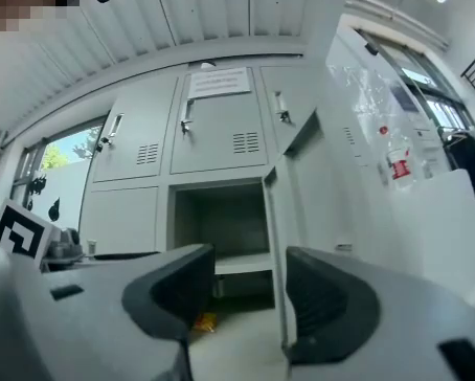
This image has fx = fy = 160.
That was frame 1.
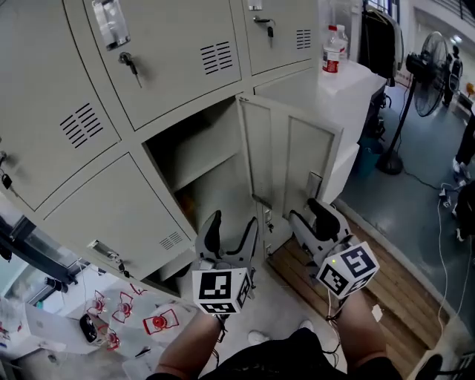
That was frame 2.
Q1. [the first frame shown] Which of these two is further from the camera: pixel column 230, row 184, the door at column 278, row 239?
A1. Pixel column 230, row 184

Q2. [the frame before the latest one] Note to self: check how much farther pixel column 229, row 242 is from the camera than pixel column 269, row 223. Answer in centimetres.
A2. 36.8 centimeters

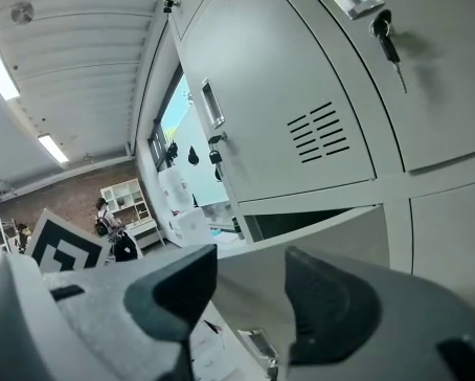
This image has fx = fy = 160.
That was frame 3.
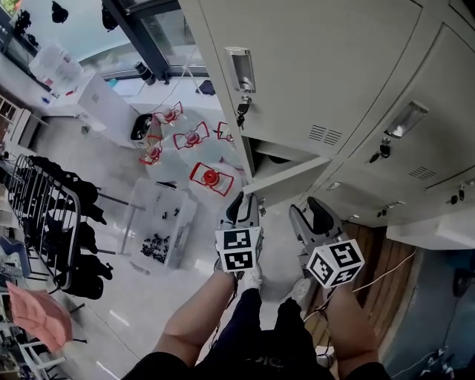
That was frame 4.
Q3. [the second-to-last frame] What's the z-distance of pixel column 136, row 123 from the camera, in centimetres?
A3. 268.0 centimeters

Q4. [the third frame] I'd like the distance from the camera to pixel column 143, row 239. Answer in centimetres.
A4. 368.7 centimeters

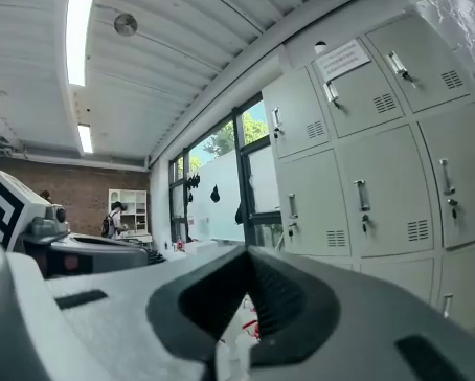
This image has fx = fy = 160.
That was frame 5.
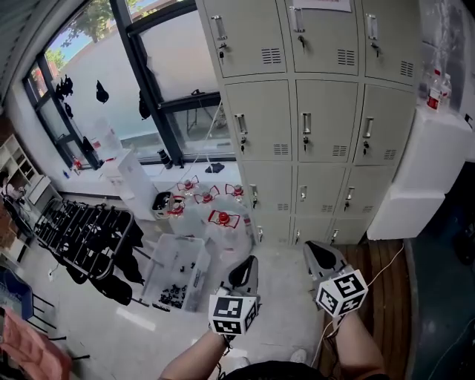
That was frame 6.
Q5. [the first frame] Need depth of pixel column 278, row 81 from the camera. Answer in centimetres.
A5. 46.6 centimeters

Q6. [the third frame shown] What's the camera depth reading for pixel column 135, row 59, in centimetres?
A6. 145.1 centimeters

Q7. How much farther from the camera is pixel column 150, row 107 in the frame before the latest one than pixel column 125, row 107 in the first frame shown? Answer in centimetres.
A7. 171.1 centimeters

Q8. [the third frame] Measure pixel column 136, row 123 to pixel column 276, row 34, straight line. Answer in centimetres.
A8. 343.1 centimeters

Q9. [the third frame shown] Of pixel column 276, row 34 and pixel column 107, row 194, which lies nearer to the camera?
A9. Pixel column 276, row 34

